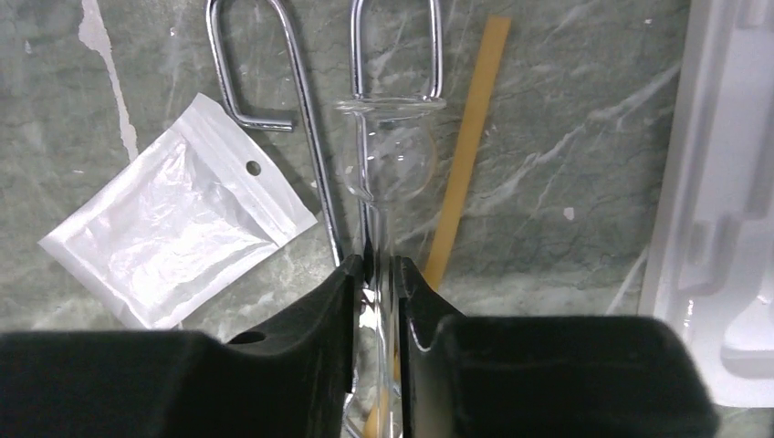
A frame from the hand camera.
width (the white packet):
5.9cm
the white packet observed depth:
15.2cm
